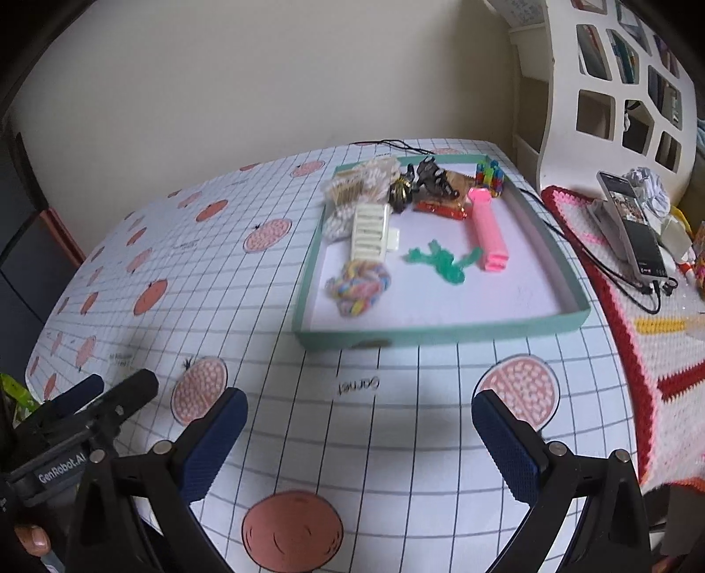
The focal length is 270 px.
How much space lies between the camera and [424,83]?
420mm

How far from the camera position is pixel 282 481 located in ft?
0.482

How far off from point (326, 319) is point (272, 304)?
61 mm

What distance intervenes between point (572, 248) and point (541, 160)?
14.6cm

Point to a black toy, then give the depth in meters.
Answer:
(430, 176), 0.250 meters

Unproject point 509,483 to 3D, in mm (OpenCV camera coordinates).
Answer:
(50, 56, 65)

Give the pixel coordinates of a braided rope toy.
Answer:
(358, 288)

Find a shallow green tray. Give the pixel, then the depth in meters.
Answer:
(441,333), 0.180 meters

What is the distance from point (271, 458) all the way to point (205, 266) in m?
0.266

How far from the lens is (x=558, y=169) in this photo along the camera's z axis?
0.862 ft

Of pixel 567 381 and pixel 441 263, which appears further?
pixel 441 263

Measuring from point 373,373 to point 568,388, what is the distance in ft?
0.478

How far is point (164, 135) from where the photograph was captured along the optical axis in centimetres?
55.7

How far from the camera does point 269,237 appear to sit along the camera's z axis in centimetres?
32.2

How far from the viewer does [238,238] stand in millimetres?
340

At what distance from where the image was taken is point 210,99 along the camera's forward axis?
479mm

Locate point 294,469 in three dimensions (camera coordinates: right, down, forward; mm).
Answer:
(-41, 103, 151)

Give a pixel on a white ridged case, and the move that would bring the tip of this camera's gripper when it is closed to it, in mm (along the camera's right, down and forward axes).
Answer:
(369, 232), offset (9, -106, 107)

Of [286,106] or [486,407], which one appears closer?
[486,407]

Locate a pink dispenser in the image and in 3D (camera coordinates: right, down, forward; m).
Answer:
(487,229), at (0.122, -0.076, 0.226)

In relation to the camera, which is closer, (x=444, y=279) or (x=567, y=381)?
(x=567, y=381)

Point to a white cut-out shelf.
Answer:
(617,88)

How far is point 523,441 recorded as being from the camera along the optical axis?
0.064 metres
